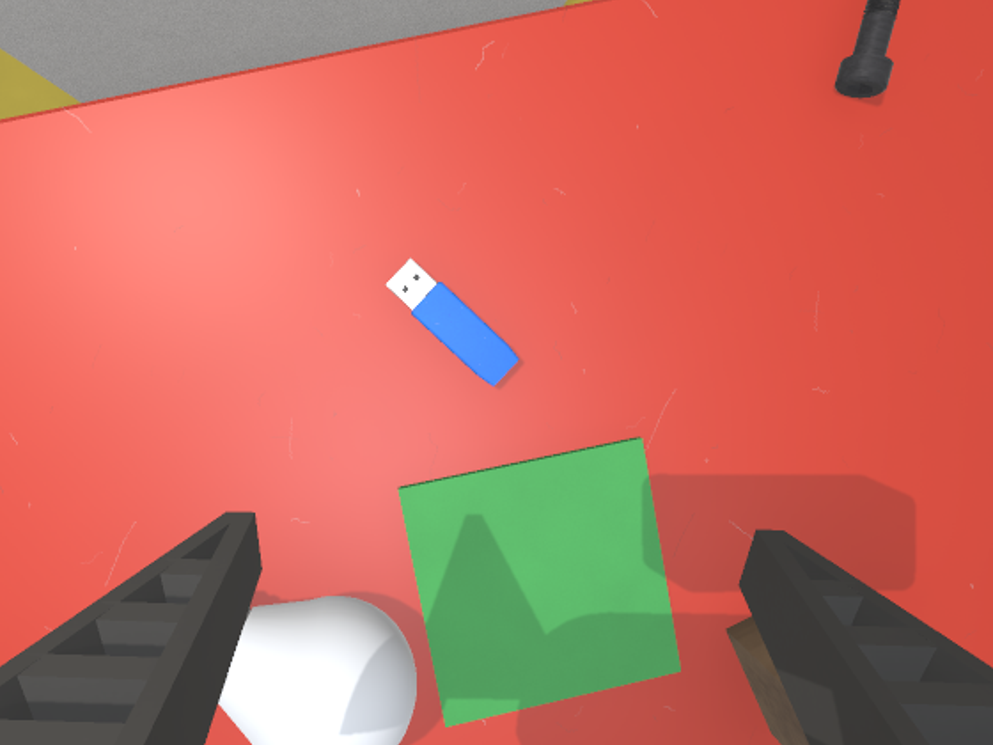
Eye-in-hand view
distance, fingertips to the bolt: 8.6 inches
L/R offset from the fingertips to the bulb: Left: 1.7 inches
the bulb ahead of fingertips along the approach axis: 1.5 inches
Fingers up or down in cam image for the bulb: Down
